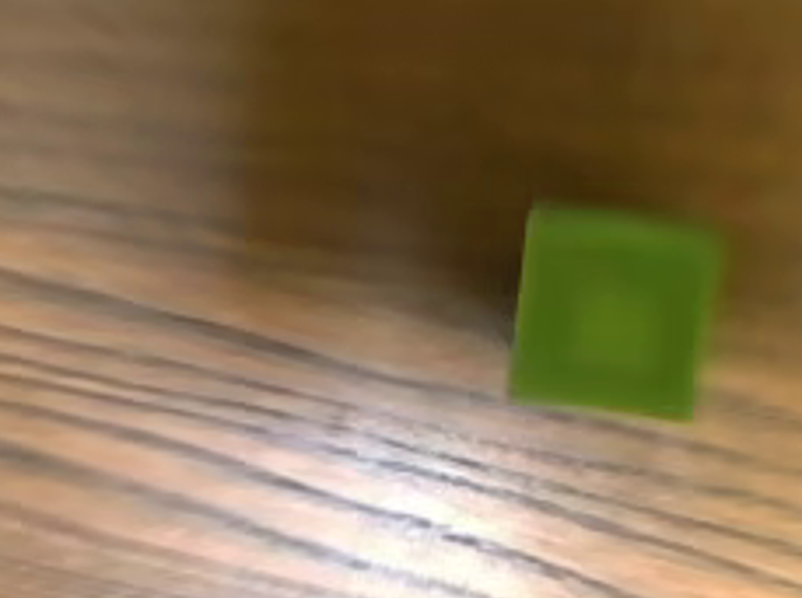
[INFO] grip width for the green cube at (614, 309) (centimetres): 2.6
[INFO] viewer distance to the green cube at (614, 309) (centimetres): 16.0
